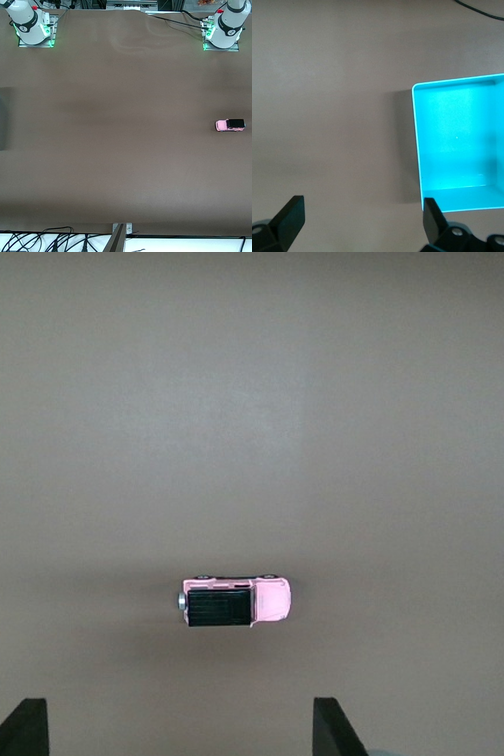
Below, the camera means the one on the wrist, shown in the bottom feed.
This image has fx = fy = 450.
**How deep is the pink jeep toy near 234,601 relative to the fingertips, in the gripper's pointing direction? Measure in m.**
About 0.336 m along the axis.

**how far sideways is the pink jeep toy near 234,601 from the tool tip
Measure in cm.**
From here, 3.7 cm right.

